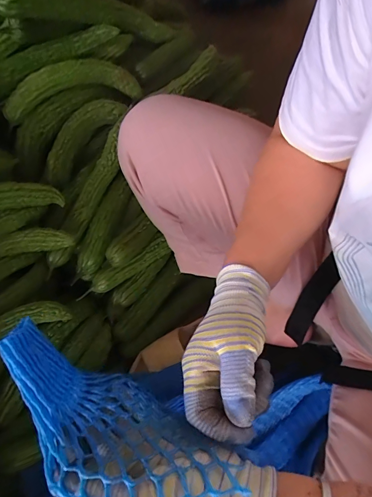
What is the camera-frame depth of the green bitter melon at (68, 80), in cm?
60.2
